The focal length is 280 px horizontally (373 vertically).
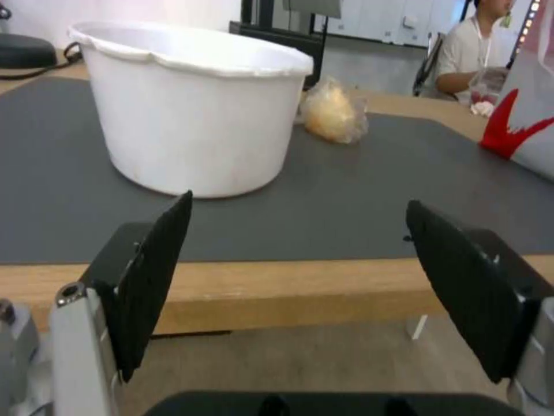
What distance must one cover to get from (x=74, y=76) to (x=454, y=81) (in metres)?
2.154

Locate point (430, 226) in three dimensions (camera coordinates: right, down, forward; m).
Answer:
(0.061, 0.005, 0.110)

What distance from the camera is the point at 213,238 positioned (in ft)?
0.699

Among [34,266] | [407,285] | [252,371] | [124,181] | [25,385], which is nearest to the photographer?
[25,385]

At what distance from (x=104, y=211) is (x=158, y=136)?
61 millimetres

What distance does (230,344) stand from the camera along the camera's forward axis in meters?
1.075

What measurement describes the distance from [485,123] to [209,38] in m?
0.718

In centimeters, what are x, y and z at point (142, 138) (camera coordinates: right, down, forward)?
(-10.6, -4.3, 22.1)

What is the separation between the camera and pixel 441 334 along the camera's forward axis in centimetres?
123.2

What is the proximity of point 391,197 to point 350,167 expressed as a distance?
0.212 feet

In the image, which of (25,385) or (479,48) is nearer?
(25,385)

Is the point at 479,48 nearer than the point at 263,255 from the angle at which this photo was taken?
No

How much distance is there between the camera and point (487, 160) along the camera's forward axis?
0.457 metres

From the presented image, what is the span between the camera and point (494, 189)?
0.358m

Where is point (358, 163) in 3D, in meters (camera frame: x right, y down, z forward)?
(0.106, -0.045, 0.362)

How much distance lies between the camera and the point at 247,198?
261 mm

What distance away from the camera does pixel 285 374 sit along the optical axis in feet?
3.323

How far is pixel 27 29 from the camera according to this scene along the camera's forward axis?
643 millimetres

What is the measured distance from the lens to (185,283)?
0.592 ft

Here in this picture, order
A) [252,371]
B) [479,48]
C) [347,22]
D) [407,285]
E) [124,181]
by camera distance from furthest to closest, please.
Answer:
[347,22] → [479,48] → [252,371] → [124,181] → [407,285]

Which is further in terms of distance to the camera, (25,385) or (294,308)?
(294,308)

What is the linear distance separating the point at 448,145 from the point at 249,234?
42.7cm

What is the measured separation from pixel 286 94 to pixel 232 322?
0.479ft
